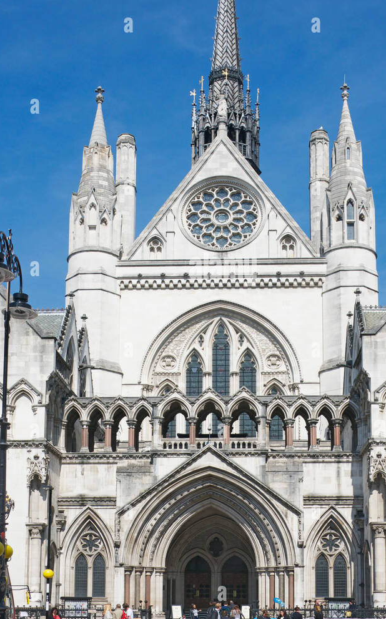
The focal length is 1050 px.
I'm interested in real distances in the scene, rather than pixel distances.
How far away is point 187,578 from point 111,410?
8.29m

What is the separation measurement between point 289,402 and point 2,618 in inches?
954

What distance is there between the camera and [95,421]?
4666cm

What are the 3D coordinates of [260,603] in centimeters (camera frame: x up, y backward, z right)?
(-1146, -4103, 262)

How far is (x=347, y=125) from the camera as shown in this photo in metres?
52.3

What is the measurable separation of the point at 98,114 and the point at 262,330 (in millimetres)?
14551

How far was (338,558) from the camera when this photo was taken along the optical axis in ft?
138

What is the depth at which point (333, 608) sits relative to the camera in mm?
37612

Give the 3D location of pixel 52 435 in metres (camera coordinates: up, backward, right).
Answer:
(-5.13, -42.92, -5.73)

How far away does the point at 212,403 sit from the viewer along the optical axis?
4376 cm

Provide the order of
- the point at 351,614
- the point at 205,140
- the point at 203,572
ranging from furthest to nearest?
the point at 205,140, the point at 203,572, the point at 351,614

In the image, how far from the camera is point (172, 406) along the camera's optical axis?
148 ft

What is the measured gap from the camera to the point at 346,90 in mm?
53621

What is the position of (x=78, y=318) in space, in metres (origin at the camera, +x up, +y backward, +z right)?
(-0.44, -50.03, -5.44)

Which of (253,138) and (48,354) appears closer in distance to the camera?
(48,354)

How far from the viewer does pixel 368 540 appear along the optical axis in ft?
130

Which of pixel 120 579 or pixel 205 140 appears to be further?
pixel 205 140

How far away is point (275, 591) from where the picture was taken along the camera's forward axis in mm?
40729

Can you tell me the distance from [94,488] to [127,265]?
12.5 meters

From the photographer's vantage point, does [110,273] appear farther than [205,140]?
No

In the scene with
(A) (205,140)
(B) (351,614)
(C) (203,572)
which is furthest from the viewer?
(A) (205,140)

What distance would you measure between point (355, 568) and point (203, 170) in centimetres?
2243

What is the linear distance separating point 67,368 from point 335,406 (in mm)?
11535
